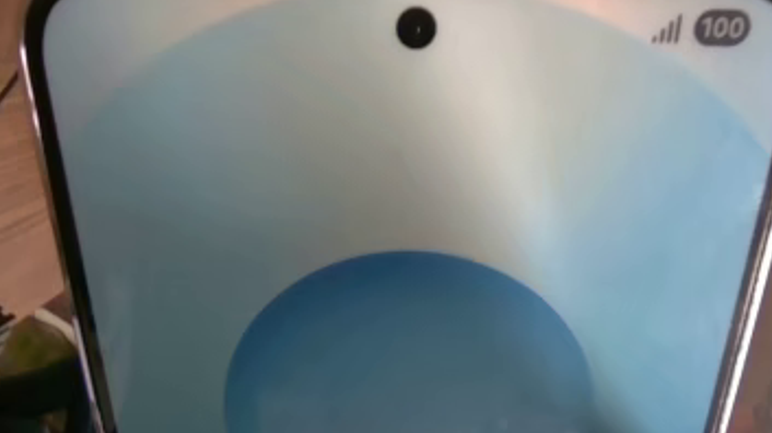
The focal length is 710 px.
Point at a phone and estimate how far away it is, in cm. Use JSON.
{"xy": [418, 171], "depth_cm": 7.2}
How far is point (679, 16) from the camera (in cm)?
6.5
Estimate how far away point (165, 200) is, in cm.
7.3
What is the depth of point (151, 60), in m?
0.07
